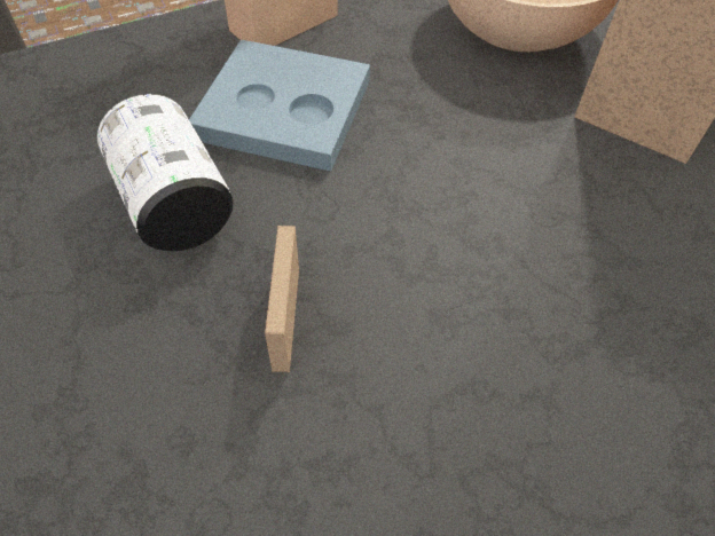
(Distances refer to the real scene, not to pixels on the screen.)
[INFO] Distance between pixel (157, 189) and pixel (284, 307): 5.0 inches
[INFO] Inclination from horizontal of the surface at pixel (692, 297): 0°
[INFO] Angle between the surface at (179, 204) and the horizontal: 90°
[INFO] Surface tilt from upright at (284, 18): 0°
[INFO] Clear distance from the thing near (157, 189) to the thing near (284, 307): 2.1 inches
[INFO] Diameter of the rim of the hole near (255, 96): 1.4 inches
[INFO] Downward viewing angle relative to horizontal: 55°
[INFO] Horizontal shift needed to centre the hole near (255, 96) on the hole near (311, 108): 2.1 inches
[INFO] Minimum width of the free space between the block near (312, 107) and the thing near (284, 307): 4.2 inches
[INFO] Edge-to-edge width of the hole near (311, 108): 1.6 inches
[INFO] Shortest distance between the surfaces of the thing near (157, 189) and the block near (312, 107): 0.5 inches
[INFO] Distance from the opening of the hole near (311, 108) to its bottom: 0.4 inches
